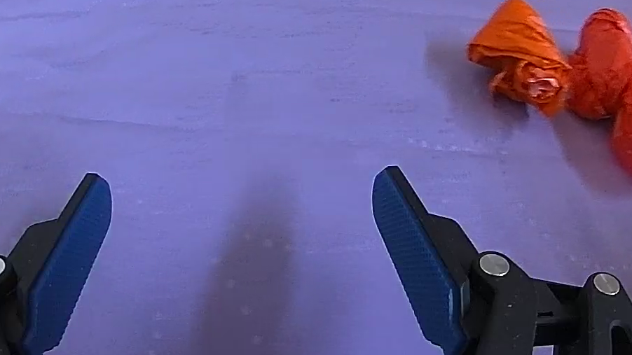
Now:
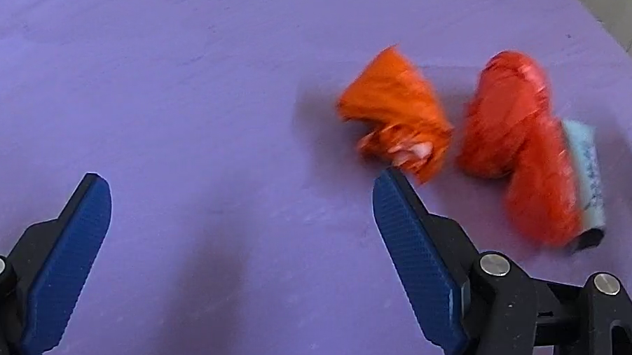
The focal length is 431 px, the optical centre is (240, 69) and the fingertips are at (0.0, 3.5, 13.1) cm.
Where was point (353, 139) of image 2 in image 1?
[484, 79]
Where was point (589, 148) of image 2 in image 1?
out of view
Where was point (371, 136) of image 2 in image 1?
[502, 75]
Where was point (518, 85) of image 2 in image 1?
[618, 36]
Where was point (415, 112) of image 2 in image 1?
[543, 51]
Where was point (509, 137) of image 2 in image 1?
[615, 79]
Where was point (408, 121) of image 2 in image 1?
[536, 59]
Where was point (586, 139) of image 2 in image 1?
out of view
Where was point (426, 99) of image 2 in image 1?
[549, 41]
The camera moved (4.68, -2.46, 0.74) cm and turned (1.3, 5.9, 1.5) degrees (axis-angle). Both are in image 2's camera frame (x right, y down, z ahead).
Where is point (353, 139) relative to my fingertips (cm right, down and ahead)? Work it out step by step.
Match in image 1: (484, 79)
Lens distortion: too large to triangulate
Depth by eye ≈ 19.5 cm
Right of the camera ≈ 5.3 cm
Down from the camera ≈ 3.2 cm
Offset = (right, down, depth) - fingertips = (5.3, 3.2, 19.5) - (0.0, 3.5, 13.1) = (5.3, -0.3, 6.4) cm
If I closed now, would that point be between the fingertips? no
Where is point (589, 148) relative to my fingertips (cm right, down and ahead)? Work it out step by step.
Match in image 1: out of view, so can't triangulate
Depth by eye ≈ 16.9 cm
Right of the camera ≈ 18.5 cm
Down from the camera ≈ 4.1 cm
Offset = (right, down, depth) - fingertips = (18.5, 4.1, 16.9) - (0.0, 3.5, 13.1) = (18.5, 0.6, 3.8) cm
If I closed now, would that point be between the fingertips? no
